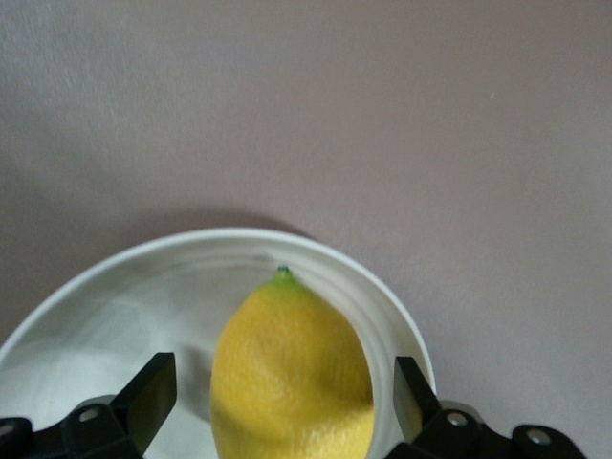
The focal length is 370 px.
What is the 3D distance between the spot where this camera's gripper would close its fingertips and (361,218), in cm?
8.3

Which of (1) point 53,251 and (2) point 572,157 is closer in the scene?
(1) point 53,251

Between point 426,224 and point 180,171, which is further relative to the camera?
point 426,224

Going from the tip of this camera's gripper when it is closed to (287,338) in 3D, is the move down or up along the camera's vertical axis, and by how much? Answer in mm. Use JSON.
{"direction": "up", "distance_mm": 26}

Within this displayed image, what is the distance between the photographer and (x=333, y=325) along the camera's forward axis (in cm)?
13.8

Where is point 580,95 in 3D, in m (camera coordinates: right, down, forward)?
(0.160, -0.081, 0.216)

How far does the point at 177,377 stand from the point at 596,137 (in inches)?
10.61

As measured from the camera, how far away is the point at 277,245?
157 mm

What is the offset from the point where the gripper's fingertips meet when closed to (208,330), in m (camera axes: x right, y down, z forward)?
(-0.035, -0.019, 0.002)

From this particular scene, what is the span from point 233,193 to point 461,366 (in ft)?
0.537

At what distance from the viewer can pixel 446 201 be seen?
0.200m

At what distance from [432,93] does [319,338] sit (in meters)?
0.138

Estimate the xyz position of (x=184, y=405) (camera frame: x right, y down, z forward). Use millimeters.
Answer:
(-57, 79, 168)

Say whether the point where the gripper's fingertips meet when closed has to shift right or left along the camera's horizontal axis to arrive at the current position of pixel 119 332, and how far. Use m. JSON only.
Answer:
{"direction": "left", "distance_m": 0.069}

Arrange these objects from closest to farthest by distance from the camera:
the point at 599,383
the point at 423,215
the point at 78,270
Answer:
1. the point at 78,270
2. the point at 423,215
3. the point at 599,383

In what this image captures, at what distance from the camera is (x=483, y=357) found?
219 millimetres

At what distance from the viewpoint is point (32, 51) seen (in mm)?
143

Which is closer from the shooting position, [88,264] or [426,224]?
[88,264]

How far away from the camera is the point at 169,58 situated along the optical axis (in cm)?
15.6

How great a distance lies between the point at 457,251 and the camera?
8.11 inches

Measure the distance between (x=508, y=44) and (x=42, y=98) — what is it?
0.740 ft

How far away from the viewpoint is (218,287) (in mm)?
163

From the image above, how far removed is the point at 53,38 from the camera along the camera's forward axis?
0.475ft

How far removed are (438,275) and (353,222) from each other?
0.060 metres

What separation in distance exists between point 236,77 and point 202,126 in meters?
0.027

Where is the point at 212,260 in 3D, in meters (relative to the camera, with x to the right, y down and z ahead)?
(-0.041, 0.011, 0.157)

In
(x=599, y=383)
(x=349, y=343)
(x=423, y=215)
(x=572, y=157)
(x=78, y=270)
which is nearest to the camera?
(x=349, y=343)
